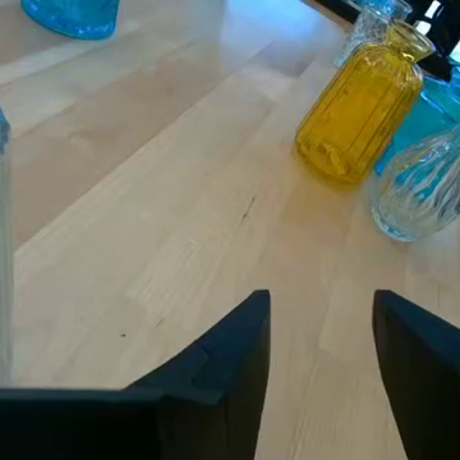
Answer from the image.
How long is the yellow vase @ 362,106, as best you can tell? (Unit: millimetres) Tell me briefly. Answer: Along its longest axis, the yellow vase @ 362,106 measures 109 millimetres.
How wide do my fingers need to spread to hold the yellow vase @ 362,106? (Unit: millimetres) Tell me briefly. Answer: For the yellow vase @ 362,106, the width is 55 millimetres.
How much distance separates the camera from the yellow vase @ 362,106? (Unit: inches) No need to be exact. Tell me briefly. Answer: The yellow vase @ 362,106 is at a depth of 11 inches.
